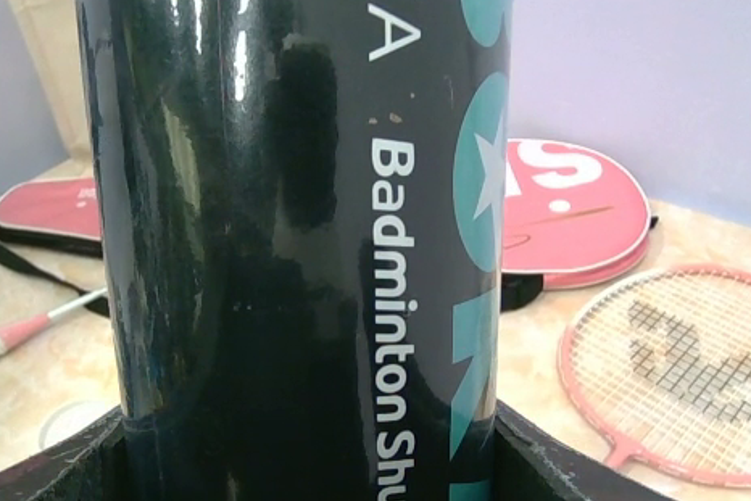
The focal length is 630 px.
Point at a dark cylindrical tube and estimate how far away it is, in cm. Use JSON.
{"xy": [298, 84], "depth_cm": 7.5}
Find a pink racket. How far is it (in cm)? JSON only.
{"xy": [711, 376], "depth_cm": 49.1}
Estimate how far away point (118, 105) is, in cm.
8.2
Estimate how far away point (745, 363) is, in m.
0.498
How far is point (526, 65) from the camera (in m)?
0.688
